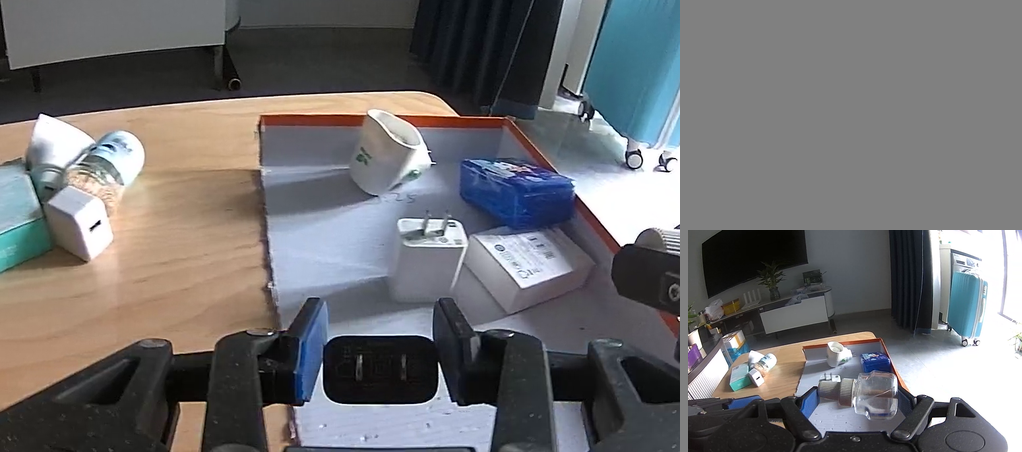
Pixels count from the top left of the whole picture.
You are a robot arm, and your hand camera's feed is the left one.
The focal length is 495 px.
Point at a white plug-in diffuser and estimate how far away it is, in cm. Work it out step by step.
Position in the image: (385, 160)
Endpoints: (379, 197), (404, 120)
Apparent size = √((404 - 379)² + (197 - 120)²) = 81 px
Real size ≈ 6.1 cm
Distance = focal length × real size / apparent size = 495 × 6.1 / 81 = 37.3 cm
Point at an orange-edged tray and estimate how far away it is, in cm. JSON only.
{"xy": [318, 236], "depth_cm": 32.6}
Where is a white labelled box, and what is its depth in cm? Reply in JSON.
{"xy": [529, 266], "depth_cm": 29.3}
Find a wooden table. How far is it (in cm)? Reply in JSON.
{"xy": [154, 276], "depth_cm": 27.7}
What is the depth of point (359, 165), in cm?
35.8
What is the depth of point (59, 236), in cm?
27.0
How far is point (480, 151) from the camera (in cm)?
42.6
